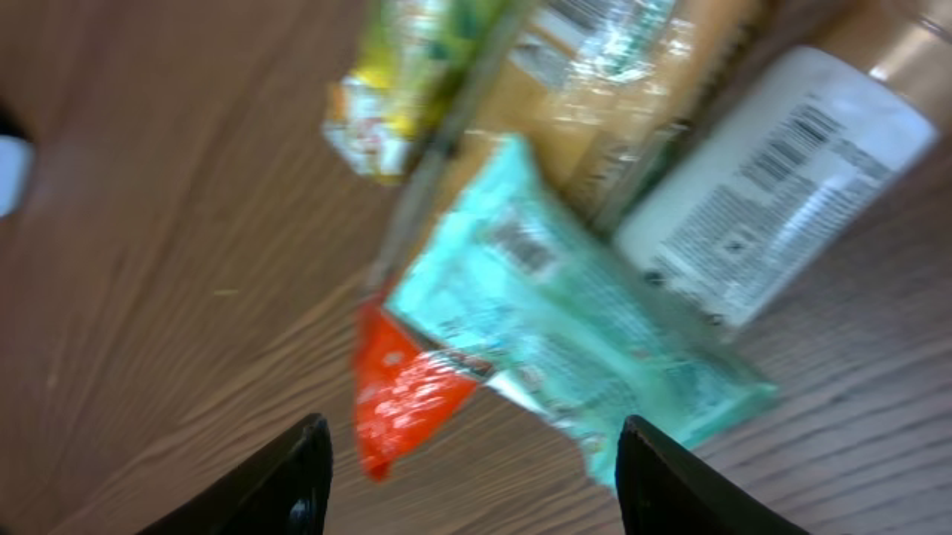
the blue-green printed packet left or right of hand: Right.
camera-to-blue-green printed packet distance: 17.0 centimetres.
